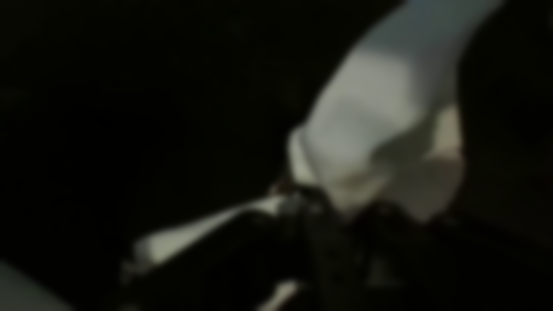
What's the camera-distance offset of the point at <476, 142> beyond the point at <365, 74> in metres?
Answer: 0.215 m
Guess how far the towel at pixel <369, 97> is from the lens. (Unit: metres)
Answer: 0.140 m
